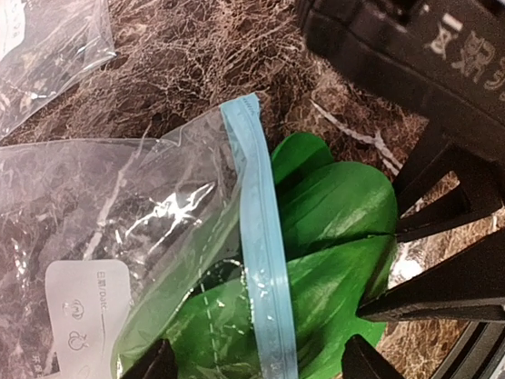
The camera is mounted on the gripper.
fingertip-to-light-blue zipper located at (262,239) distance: 39 mm
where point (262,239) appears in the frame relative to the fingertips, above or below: above
